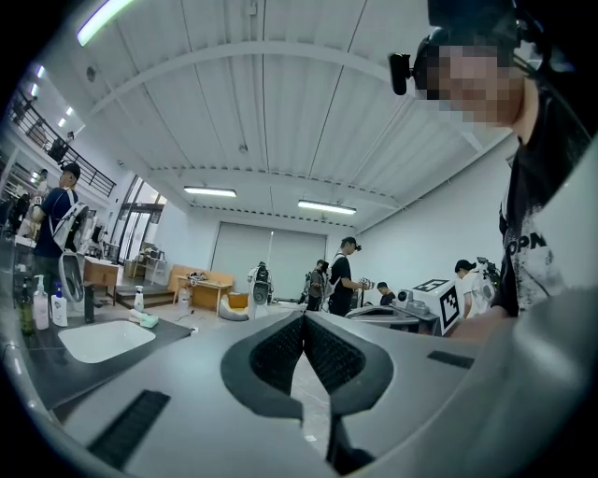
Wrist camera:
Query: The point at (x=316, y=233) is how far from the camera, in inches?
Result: 175.5 inches.
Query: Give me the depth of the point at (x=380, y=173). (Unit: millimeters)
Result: 2016 millimeters.
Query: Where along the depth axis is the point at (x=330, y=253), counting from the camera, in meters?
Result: 4.290 meters.
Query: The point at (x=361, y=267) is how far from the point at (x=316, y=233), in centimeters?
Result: 173.0 centimeters.
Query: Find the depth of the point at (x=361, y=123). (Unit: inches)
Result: 50.9 inches.
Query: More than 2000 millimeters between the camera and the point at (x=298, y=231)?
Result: Yes.
